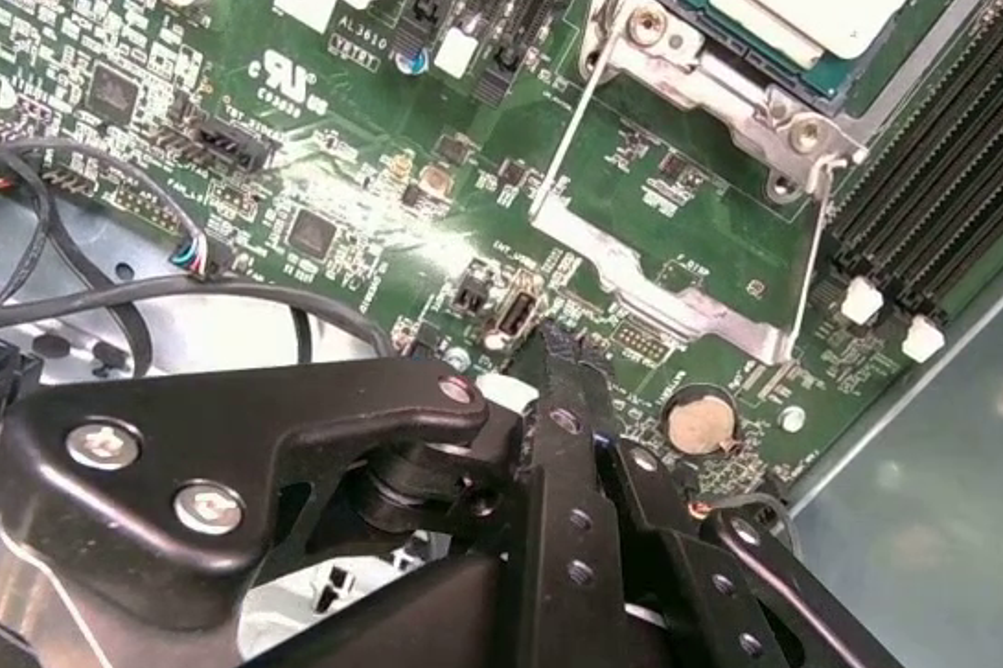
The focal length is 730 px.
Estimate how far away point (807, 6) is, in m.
0.155
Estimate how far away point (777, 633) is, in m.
0.106
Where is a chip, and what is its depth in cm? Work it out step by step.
Pixel: (113, 96)
Endpoints: (88, 87), (137, 103)
Apparent size = √((137 − 88)² + (103 − 87)²) = 52 px
True size ≈ 1.3 cm
Distance from the camera = focal length × true size / apparent size = 730 × 1.3 / 52 = 18.2 cm
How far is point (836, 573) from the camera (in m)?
0.227
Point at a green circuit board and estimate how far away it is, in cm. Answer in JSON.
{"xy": [398, 181], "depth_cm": 18.9}
